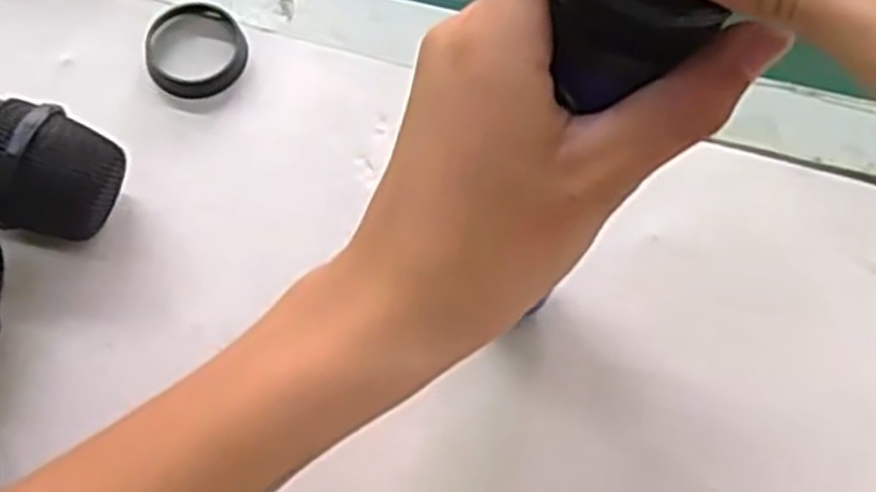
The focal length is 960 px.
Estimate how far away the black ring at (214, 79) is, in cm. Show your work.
Edge pixels: (144, 50), (248, 50)
Real size ≈ 4.5 cm
Size in pixels = 248 - 144 = 104 px
Distance from the camera = focal length × real size / size in pixels = 960 × 4.5 / 104 = 41.5 cm
